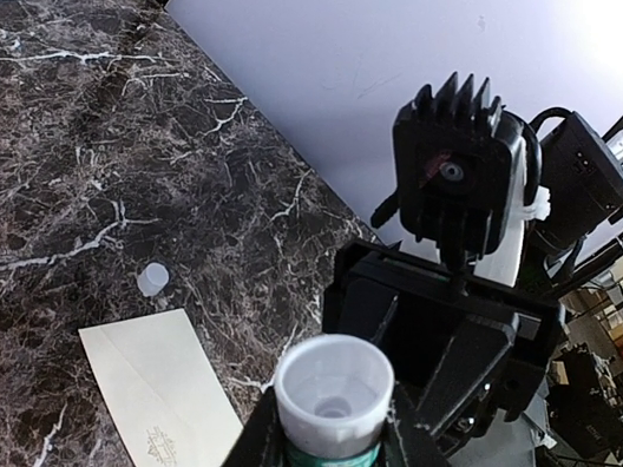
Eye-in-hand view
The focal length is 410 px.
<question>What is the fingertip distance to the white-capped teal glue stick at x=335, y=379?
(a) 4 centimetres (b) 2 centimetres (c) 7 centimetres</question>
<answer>b</answer>
